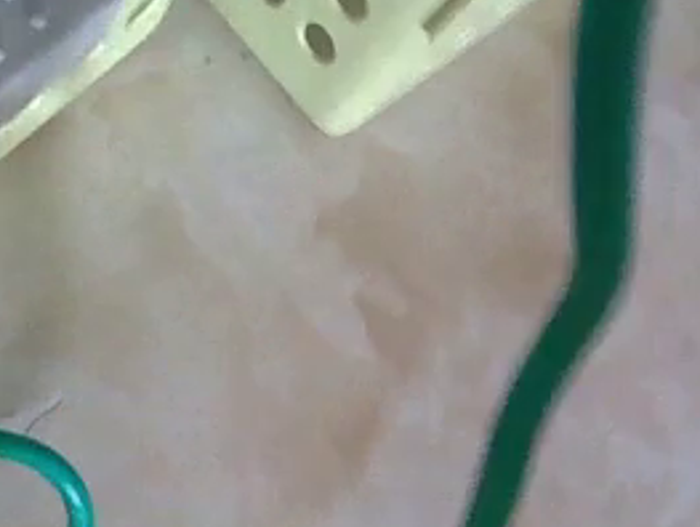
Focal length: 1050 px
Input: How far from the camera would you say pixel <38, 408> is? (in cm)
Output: 17.9 cm.
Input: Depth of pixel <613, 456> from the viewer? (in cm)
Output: 22.5 cm.
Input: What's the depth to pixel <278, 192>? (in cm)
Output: 21.5 cm.
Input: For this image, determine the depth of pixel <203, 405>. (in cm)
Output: 19.1 cm.
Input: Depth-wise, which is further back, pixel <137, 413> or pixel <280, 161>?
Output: Pixel <280, 161>.
